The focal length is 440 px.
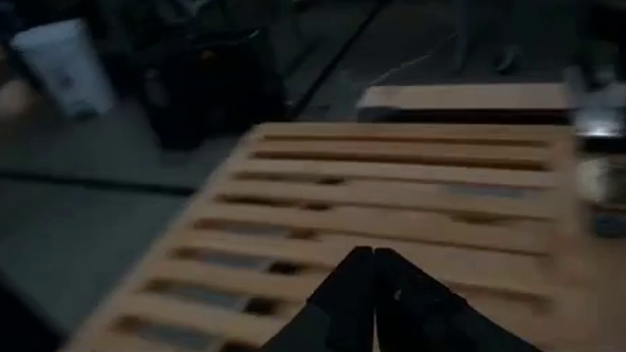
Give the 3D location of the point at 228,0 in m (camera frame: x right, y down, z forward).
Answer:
(-0.639, -1.333, 3.450)

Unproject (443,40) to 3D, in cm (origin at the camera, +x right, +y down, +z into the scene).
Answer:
(90.4, -93.4, 302.6)

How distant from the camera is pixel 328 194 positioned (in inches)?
11.89

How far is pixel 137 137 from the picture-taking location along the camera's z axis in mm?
3163

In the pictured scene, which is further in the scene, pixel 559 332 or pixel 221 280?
pixel 221 280

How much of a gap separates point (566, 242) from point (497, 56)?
2.67 m

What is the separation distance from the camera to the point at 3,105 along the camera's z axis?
418.9cm

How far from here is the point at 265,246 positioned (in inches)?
10.78

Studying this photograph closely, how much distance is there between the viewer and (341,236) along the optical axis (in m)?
0.27

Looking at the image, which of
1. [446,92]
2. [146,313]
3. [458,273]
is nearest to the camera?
[458,273]

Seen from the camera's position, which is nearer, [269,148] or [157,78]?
[269,148]

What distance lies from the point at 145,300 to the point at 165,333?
0.109 ft

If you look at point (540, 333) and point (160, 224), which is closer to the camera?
point (540, 333)

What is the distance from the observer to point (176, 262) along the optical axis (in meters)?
0.28

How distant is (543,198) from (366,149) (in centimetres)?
13.2

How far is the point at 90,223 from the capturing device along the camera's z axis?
2.42m

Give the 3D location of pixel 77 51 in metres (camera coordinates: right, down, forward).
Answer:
(-1.658, -0.877, 3.228)

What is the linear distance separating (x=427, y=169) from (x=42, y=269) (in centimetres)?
237.8

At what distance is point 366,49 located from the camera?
3.19 m

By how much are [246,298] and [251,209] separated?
79mm

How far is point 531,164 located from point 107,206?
2579 millimetres

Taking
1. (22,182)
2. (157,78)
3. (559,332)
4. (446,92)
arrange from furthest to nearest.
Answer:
(22,182) > (157,78) > (446,92) > (559,332)

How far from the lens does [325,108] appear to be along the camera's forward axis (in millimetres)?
2590
